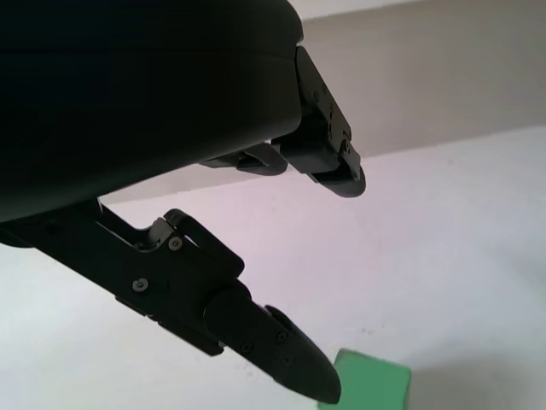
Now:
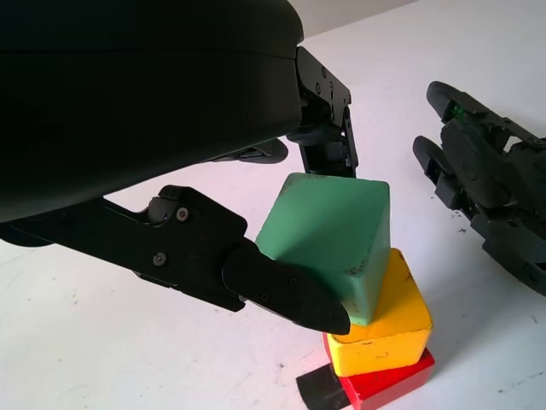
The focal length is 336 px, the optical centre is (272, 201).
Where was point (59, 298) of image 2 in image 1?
[229, 374]
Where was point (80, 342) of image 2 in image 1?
out of view
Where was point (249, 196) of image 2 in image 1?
[444, 283]
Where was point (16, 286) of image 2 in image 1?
[179, 351]
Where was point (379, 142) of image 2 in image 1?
out of view
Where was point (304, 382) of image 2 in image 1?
out of view
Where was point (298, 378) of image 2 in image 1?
out of view
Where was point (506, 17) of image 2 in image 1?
out of view
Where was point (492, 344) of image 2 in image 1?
out of view
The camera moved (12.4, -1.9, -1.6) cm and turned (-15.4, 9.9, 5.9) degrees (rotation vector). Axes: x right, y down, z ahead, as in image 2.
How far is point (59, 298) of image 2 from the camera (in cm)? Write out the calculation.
In image 1: (229, 374)
Lens distortion: small
Without the rotation = (229, 374) rotated by (15.4, -9.9, -5.9) degrees = (188, 281)
Parallax in x = 188 - 59 = 129 px
Pixels from centre = 188 - 272 = -84 px
Depth = (focal length * move right - pixels from centre * move ahead) / parallax = (336 * 12.4 - (-84) * (-1.6)) / 129 = (4166.4 - 134.4) / 129 = 4032 / 129 = 31.3 cm
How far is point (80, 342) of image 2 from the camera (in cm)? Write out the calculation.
In image 1: out of view, so can't triangulate
Depth by eye ~ 27.7 cm
